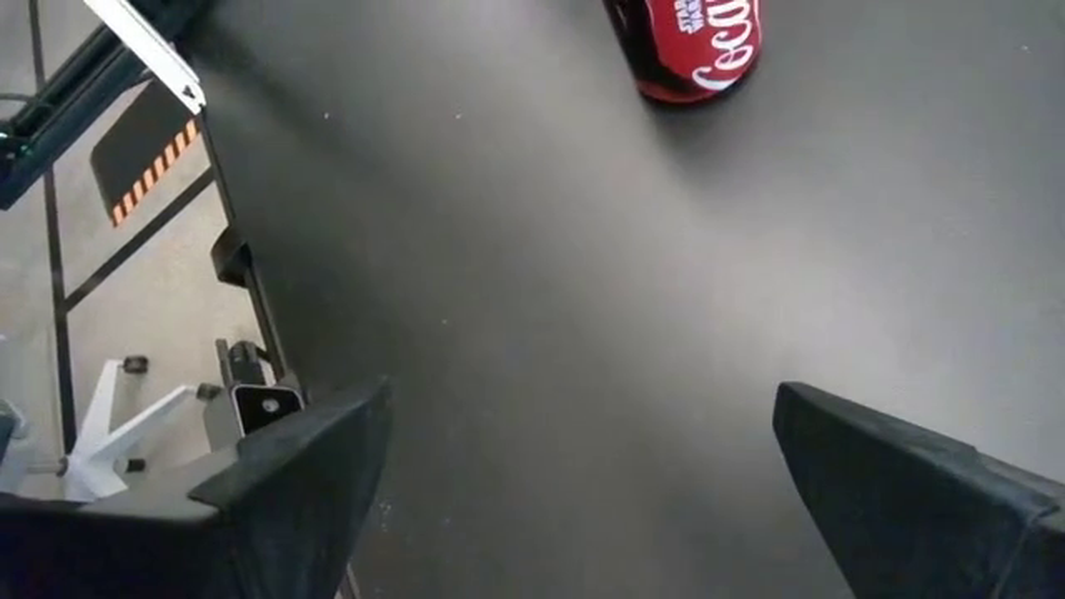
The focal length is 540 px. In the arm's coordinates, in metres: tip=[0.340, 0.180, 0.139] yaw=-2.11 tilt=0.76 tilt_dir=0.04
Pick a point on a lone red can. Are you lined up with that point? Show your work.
Lone red can: at (691, 47)
Spot straight below the gripper: (710, 420)
Offset right in the picture ≈ 0.009 m, ignoring height (the point only appears left of the landing spot because of the viewpoint)
Offset up in the picture ≈ 0.156 m
Picture right, in the arm's axes = (cos(yaw), sin(yaw)) = (cos(-2.11), sin(-2.11)) = (-0.513, -0.858)
Picture up, in the arm's axes = (-sin(yaw), cos(yaw)) = (0.858, -0.513)
Move = offset right * picture right + offset up * picture up = 0.009 * (-0.513, -0.858) + 0.156 * (0.858, -0.513) = (0.129, -0.088) m
Goal = tip + move = (0.340, 0.180) + (0.129, -0.088) = (0.469, 0.092) m
Distance to move = sqrt(0.129^2 + (-0.088)^2) = 0.156 m
Lined up (within 0.02 m)? 0.156 >= 0.02, so no
